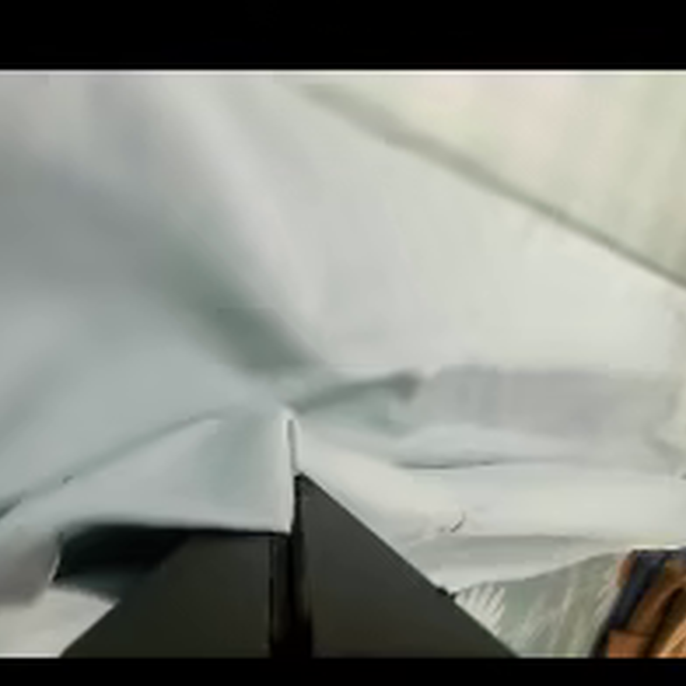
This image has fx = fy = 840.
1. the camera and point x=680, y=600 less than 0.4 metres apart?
Nope.
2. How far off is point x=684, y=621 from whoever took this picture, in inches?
30.2 inches.
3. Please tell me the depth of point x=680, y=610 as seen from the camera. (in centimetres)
77.3 centimetres.
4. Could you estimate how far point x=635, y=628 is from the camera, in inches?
30.0 inches.
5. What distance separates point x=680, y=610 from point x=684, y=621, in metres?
0.010 metres.
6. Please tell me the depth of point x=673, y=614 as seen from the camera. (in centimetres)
77.4 centimetres.
